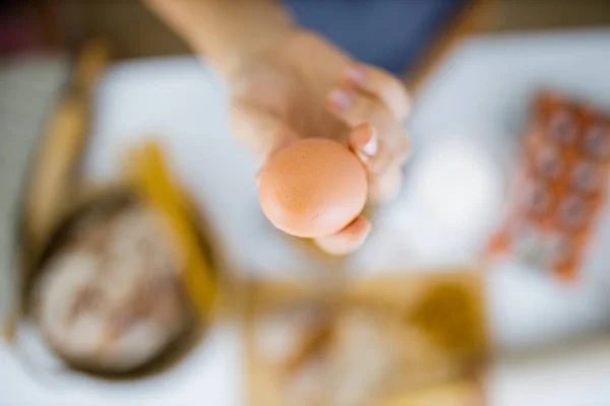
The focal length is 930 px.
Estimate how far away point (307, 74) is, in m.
0.534
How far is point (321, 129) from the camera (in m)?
0.498
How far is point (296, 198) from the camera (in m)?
0.395
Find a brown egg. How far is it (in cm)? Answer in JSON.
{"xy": [312, 188], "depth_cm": 39.7}
